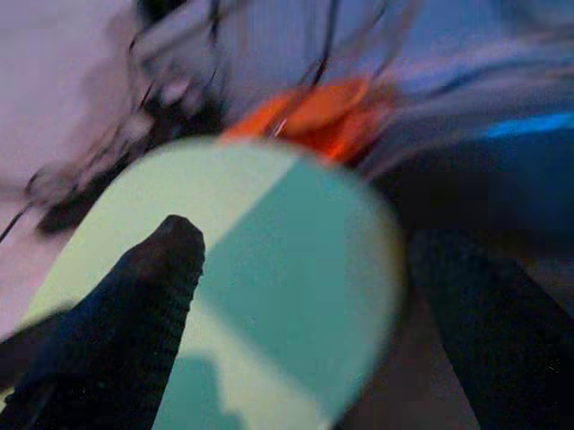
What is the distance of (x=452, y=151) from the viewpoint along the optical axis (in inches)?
12.99

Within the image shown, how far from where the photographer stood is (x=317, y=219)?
0.195m

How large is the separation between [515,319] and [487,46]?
1.231ft

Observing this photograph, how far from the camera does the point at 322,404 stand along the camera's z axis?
14.4 cm

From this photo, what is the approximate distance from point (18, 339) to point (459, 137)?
37.4 cm

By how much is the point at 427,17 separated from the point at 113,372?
419 mm

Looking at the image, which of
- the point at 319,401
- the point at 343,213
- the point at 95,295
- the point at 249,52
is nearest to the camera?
the point at 95,295

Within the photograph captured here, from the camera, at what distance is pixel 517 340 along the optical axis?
2.47 inches

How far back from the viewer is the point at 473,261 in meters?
0.078

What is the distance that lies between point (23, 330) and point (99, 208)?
8.9cm

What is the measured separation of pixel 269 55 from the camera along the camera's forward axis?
0.531 metres

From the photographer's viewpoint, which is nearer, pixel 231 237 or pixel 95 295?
pixel 95 295

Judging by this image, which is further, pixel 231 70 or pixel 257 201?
pixel 231 70

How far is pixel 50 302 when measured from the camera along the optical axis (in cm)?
22.8

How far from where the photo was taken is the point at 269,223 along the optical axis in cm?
20.9

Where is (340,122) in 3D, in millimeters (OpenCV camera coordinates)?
(62, -97, 402)

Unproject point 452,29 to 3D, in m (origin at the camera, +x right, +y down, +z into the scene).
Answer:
(0.168, -0.182, 0.361)

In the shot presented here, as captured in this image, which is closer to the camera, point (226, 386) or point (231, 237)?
point (226, 386)

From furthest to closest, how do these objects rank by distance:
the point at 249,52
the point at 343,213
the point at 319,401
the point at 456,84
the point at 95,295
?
the point at 249,52 → the point at 456,84 → the point at 343,213 → the point at 319,401 → the point at 95,295

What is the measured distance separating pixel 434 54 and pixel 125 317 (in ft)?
1.372

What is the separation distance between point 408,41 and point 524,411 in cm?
40.9

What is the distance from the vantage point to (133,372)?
62 millimetres

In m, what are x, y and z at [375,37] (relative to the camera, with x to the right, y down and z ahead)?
(0.103, -0.197, 0.411)
